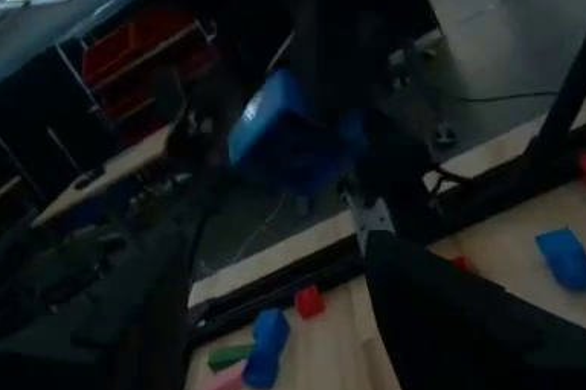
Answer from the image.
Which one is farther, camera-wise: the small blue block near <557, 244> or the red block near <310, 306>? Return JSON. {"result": "red block"}
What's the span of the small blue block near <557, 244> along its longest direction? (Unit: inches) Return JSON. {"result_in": 2.3}
